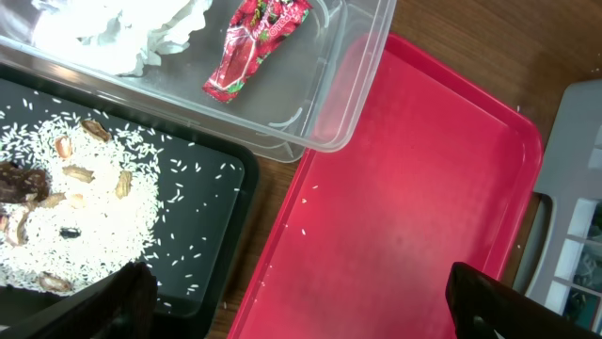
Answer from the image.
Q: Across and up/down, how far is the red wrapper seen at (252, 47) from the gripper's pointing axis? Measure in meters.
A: left: 0.046; up: 0.050
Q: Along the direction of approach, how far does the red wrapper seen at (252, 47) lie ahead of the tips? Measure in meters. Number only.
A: 0.236
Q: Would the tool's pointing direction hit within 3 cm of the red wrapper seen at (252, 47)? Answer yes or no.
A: no
